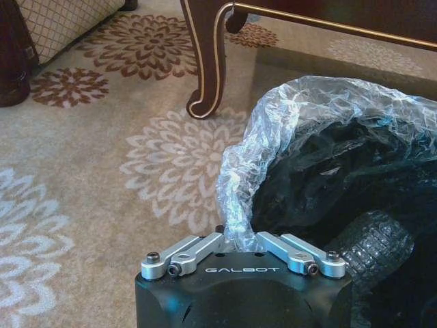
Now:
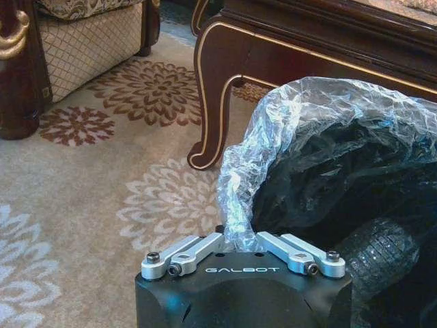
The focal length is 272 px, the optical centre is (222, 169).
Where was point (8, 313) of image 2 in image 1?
[26, 265]
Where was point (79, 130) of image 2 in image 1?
[72, 91]
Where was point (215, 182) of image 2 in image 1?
[218, 130]
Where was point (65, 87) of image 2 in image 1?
[50, 47]
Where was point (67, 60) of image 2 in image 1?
[46, 15]
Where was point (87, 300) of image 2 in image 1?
[100, 248]
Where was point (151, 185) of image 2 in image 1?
[153, 138]
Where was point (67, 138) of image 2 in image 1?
[61, 100]
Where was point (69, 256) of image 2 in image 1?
[77, 211]
